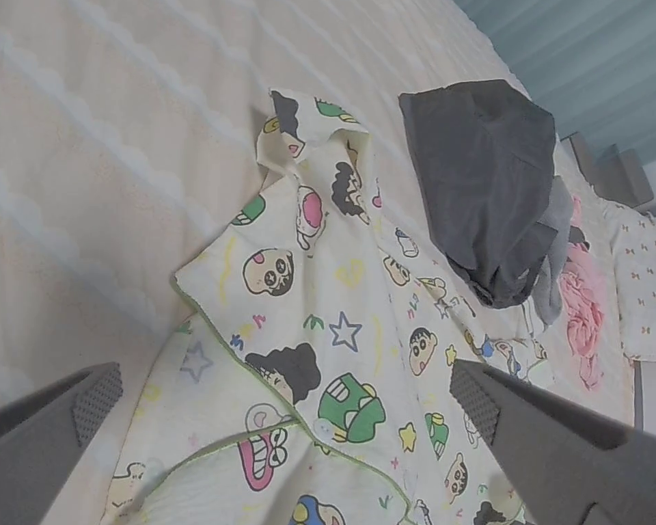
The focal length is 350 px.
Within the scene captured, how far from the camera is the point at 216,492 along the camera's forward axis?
188mm

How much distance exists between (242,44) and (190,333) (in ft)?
0.878

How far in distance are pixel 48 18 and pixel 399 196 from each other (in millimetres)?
374

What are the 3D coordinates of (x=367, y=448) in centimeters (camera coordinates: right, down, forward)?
(2.9, 13.1, 24.4)

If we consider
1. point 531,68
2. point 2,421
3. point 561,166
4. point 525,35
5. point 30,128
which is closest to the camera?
point 2,421

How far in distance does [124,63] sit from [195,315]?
19.5 centimetres

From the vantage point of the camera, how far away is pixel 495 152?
1.294 feet

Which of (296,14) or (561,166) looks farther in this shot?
(561,166)

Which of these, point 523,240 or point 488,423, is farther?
point 523,240

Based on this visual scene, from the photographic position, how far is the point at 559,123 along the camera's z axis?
1487 mm

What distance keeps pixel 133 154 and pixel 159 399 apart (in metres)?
0.156

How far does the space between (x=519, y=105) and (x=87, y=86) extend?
0.498 m

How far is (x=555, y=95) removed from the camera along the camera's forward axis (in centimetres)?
135.0

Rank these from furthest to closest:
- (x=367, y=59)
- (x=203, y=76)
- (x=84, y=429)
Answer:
(x=367, y=59)
(x=203, y=76)
(x=84, y=429)

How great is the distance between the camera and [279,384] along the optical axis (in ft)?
0.764

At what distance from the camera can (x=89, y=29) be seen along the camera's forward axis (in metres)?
0.195

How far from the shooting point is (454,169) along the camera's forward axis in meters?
0.401

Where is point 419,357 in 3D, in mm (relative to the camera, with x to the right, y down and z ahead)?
(86, 91, 338)

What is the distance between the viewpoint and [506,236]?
1.292 feet

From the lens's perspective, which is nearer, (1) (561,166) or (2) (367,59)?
(2) (367,59)

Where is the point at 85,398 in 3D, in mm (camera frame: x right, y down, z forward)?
(-60, 37, 77)

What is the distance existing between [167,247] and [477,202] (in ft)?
1.088

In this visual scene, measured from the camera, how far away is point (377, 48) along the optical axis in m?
0.458
